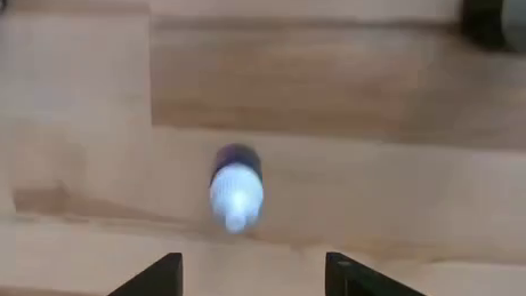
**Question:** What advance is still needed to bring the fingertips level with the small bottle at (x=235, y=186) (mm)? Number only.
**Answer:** 16

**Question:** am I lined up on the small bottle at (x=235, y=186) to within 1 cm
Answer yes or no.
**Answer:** no

